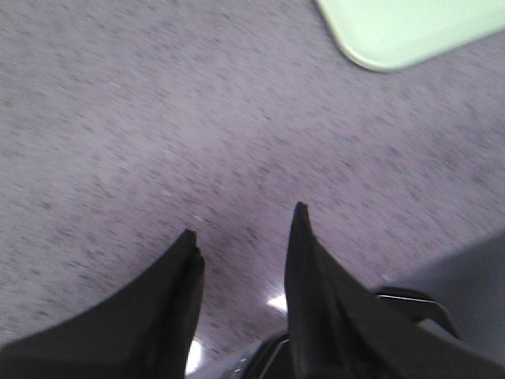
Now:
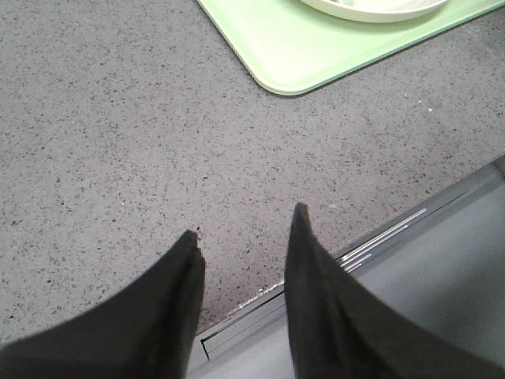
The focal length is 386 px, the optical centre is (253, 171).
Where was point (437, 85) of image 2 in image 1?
out of view
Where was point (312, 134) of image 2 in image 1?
[400, 124]
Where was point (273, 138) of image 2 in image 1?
[351, 125]
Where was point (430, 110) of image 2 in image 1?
out of view
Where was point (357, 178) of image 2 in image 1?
[448, 186]
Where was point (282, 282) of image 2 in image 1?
hidden
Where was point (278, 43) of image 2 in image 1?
out of view
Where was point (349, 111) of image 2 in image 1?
[451, 97]
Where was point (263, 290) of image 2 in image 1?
hidden
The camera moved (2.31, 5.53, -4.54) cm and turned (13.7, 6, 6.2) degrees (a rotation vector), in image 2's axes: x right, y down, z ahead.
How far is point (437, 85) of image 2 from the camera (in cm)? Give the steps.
Match in image 1: out of view, so can't triangulate
Depth ≈ 36.4 cm
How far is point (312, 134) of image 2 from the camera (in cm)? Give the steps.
Match in image 1: (400, 124)
Lens distortion: small
With the camera's turn undone = (400, 124) rotated by (-13.7, -6, -6.2) degrees = (354, 204)
Disparity in y = 204 − 134 = 70 px
Pixels from centre = 204 − 171 = 33 px
Depth = (focal length × move down − pixels from centre × move ahead) ÷ disparity = (386 × 5.53 − 33 × (-4.54)) ÷ 70 = (2134.58 − (-149.82)) ÷ 70 = 2284.4 ÷ 70 = 32.6 cm
